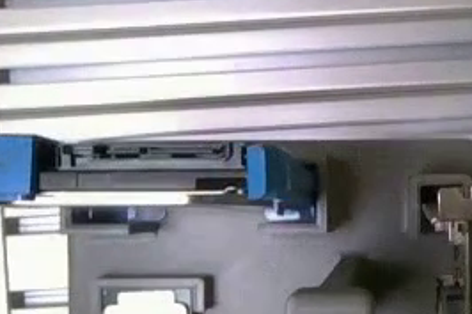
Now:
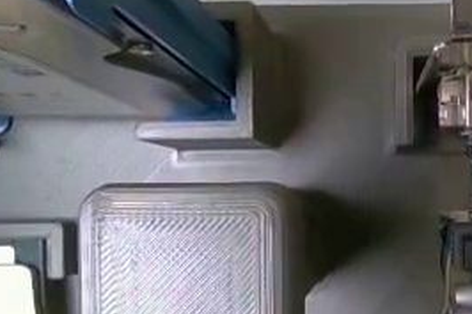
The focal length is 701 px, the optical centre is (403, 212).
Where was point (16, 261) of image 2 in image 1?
[175, 301]
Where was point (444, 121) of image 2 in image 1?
[437, 232]
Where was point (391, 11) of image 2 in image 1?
[406, 143]
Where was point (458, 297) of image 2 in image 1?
out of view
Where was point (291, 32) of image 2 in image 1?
[343, 156]
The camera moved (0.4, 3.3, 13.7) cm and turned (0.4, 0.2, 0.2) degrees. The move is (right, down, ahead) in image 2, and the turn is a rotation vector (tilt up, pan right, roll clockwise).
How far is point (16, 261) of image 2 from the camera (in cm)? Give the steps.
In image 1: (175, 301)
Lens distortion: small
Without the rotation = (175, 301) rotated by (-0.4, -0.2, -0.2) degrees = (172, 307)
Parallax in x = 172 − 16 = 156 px
Pixels from centre = 172 − 403 = -231 px
Depth = (focal length × move right − pixels from centre × move ahead) / parallax = (701 × 0.4 − (-231) × 13.7) / 156 = (280.4 − (-3164.7)) / 156 = 3445.1 / 156 = 22.1 cm
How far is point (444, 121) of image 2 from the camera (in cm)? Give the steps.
In image 1: (437, 232)
Lens distortion: small
Without the rotation = (437, 232) rotated by (-0.4, -0.2, -0.2) degrees = (435, 237)
Parallax in y = 237 − 121 = 116 px
Pixels from centre = 237 − 212 = 25 px
Depth = (focal length × move down − pixels from centre × move ahead) / parallax = (701 × 3.3 − 25 × 13.7) / 116 = (2313.3 − 342.5) / 116 = 1970.8 / 116 = 17.0 cm
